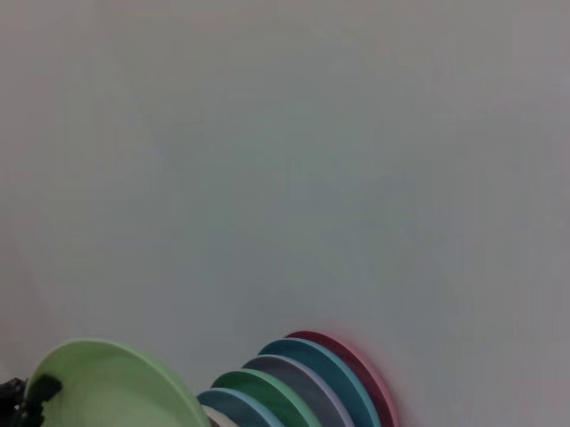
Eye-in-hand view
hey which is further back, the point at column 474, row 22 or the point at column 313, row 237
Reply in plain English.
The point at column 313, row 237 is further away.

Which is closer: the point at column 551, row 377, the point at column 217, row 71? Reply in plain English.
The point at column 551, row 377 is closest.

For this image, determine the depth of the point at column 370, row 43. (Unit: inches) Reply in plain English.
Roughly 19.6 in.

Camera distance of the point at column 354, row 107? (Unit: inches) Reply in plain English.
Close to 20.5 in.

